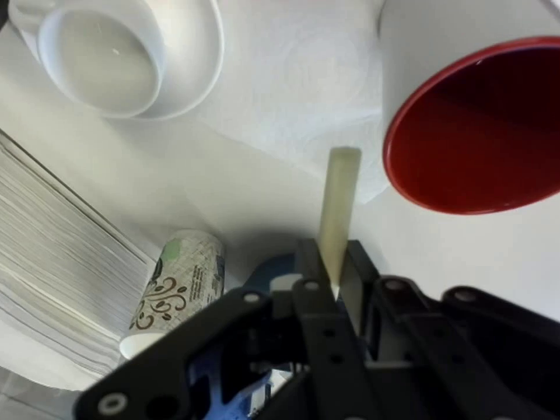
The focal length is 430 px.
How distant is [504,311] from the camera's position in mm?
117

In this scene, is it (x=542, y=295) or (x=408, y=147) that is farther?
(x=542, y=295)

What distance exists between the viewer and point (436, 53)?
0.514 ft

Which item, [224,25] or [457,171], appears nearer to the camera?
[457,171]

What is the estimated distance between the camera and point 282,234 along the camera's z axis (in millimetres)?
407

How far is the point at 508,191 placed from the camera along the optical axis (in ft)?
0.639

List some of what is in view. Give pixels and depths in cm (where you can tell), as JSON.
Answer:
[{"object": "white teacup", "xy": [102, 60], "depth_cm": 22.4}, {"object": "white spoon", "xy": [342, 186], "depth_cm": 15.4}, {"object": "blue bowl", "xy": [276, 269]}, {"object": "saucer", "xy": [197, 58], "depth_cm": 25.6}, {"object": "paper cup", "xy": [170, 298], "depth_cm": 34.9}, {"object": "red-lined mug", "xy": [505, 125], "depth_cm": 20.8}]

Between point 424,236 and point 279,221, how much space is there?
0.131 meters

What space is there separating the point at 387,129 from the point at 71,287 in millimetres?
321

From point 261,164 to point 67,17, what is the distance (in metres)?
0.171

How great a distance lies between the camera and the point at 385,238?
0.400 metres

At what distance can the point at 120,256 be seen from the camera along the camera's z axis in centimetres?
42.8

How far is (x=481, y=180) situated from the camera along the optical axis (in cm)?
20.3

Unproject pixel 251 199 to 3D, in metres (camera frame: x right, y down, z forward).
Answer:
(-0.025, -0.009, 0.371)

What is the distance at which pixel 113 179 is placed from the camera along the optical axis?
1.195 ft

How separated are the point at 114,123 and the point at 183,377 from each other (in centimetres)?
27.0

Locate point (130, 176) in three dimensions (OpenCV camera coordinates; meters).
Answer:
(-0.129, -0.029, 0.360)

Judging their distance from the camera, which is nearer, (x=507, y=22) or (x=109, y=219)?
(x=507, y=22)
